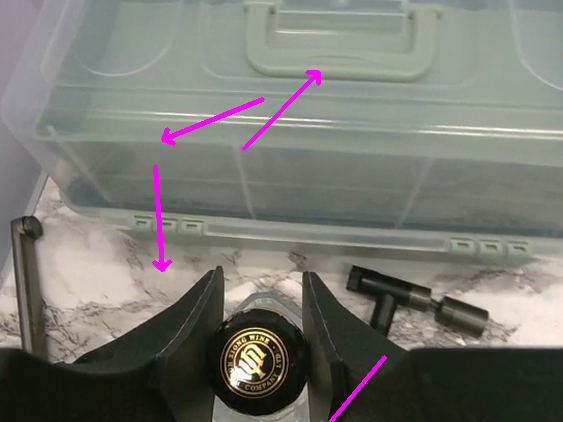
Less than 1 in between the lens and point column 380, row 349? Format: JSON {"estimate": false}
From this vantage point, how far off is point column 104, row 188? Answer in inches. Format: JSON {"estimate_in": 11.8}
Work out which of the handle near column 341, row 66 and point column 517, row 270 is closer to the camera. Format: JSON {"estimate": "handle near column 341, row 66"}
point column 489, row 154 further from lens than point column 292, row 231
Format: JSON {"estimate": false}
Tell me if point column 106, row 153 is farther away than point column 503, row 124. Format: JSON {"estimate": true}
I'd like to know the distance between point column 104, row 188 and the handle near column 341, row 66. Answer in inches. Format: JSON {"estimate_in": 7.4}
